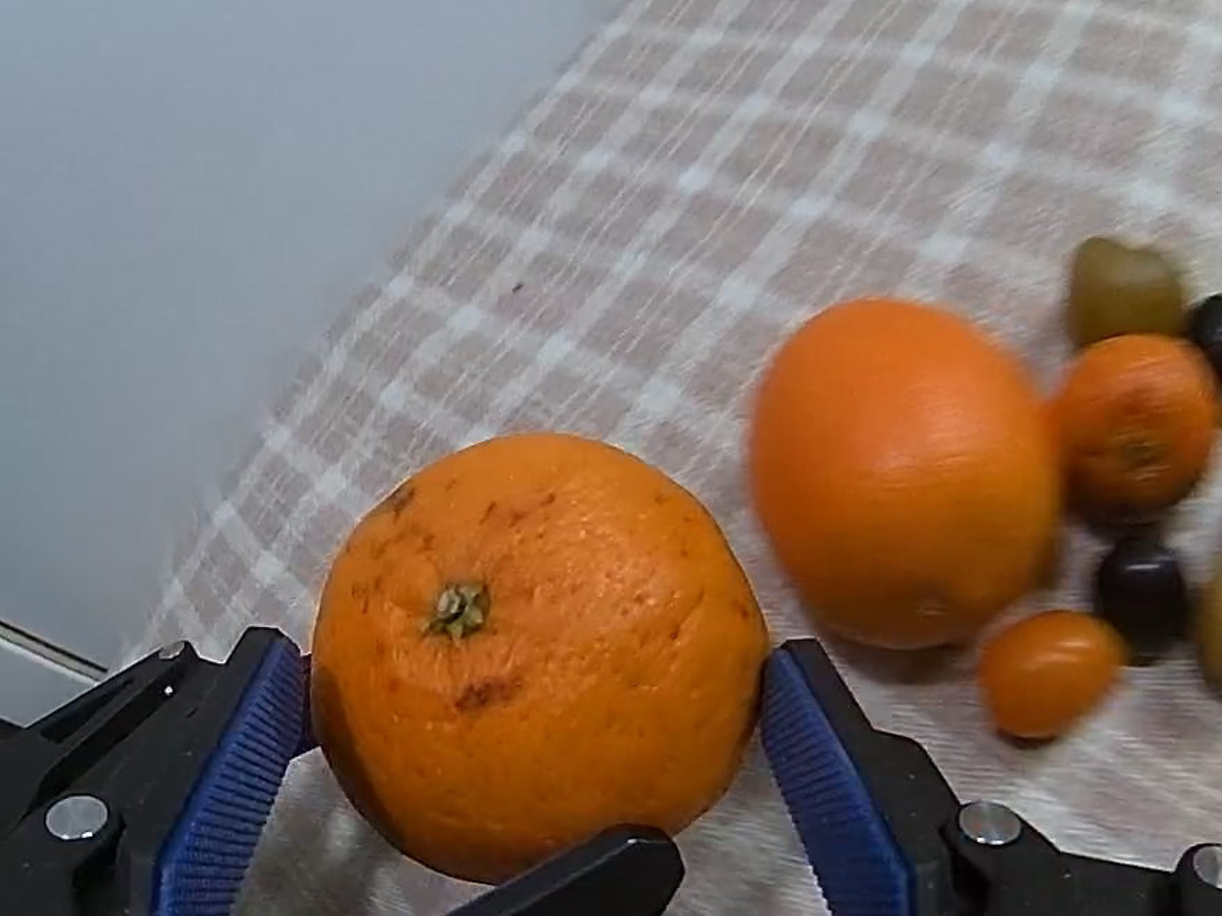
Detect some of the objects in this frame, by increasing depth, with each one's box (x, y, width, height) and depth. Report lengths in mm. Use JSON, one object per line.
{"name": "large orange fruit", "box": [313, 434, 455, 448], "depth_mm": 104}
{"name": "dark purple grape", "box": [1092, 531, 99, 131], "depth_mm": 130}
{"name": "large orange fruit", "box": [749, 299, 312, 350], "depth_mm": 135}

